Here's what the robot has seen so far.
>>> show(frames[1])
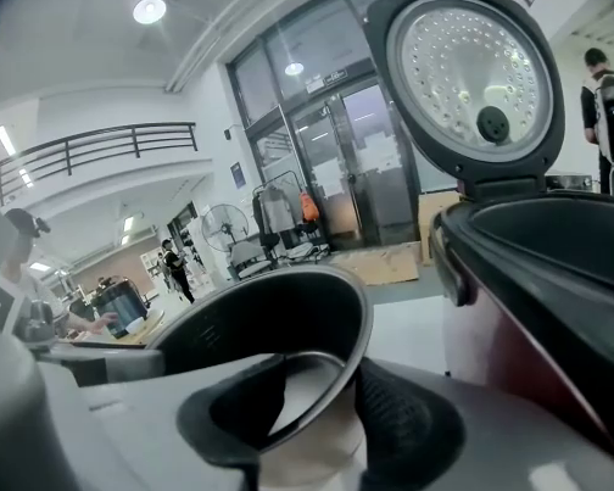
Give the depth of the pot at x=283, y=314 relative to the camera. 0.18 metres
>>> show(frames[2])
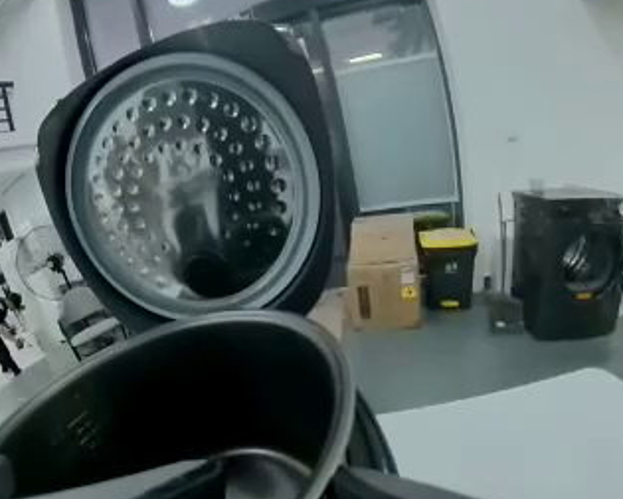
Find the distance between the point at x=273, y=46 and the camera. 0.19 metres
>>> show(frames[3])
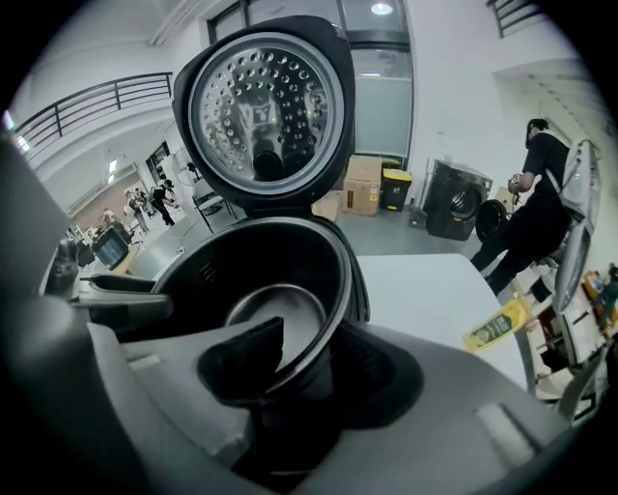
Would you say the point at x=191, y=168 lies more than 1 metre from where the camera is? yes
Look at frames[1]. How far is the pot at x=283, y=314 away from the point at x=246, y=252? 2.44 metres
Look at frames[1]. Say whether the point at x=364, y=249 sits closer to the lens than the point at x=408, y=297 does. no
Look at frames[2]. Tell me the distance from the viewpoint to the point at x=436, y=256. 2.07 metres
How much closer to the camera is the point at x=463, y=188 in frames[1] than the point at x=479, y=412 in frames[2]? 0.19 metres
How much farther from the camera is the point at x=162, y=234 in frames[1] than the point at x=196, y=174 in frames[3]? 3.31 metres
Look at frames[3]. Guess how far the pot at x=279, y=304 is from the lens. 0.18 metres
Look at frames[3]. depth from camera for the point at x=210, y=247 0.16 metres
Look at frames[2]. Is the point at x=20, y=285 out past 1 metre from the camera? yes
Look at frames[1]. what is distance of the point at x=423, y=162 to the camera 2.11 metres
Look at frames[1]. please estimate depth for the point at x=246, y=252 2.47 metres
